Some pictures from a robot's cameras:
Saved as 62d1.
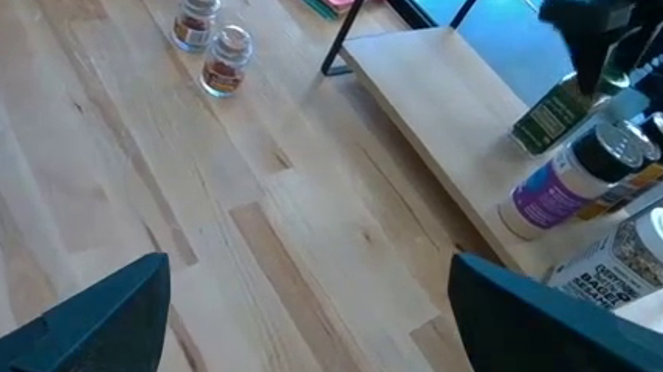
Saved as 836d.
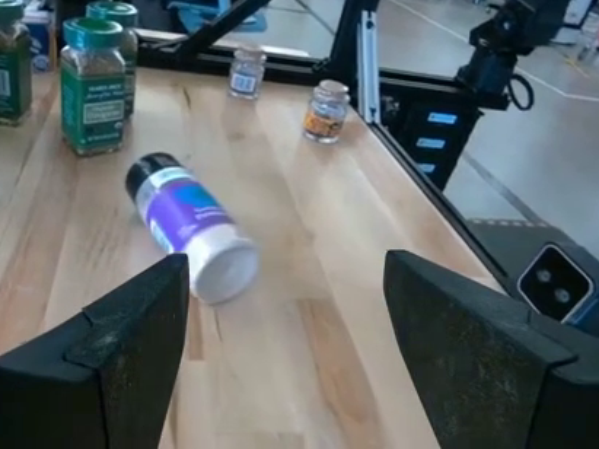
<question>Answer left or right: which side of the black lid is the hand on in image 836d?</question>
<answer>right</answer>
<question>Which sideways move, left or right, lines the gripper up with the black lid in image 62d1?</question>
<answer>right</answer>
